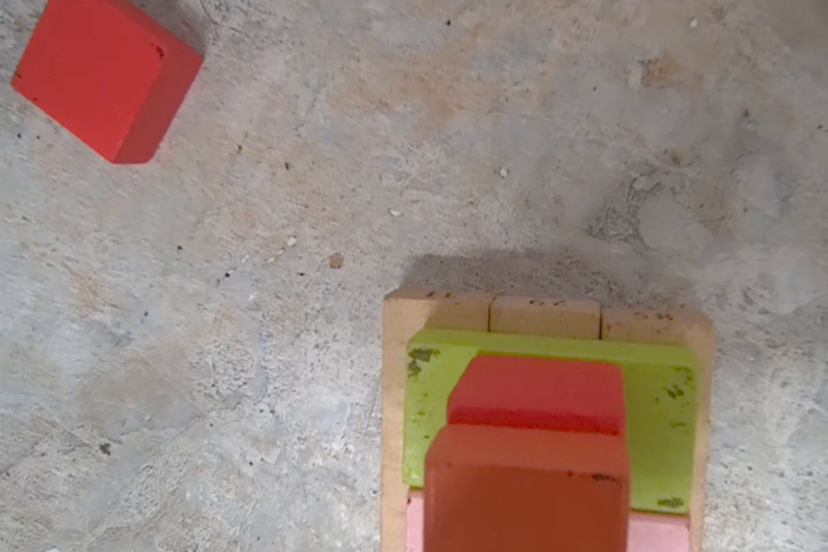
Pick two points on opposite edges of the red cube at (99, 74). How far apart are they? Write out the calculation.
Actual size ≈ 3.2 cm
Opposite edges: (61, 125), (146, 14)
Size in pixels = sqrt((146 - 61)^2 + (125 - 14)^2) = 140 px
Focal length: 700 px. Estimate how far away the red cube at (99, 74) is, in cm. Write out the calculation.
Distance from the camera = focal length * actual size / size in pixels = 700 * 3.2 / 140 = 16.0 cm
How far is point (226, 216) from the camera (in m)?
0.179
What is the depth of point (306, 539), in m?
0.188
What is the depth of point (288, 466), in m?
0.186
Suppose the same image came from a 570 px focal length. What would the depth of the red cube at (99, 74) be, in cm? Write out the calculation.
Distance from the camera = focal length * actual size / size in pixels = 570 * 3.2 / 140 = 13.0 cm
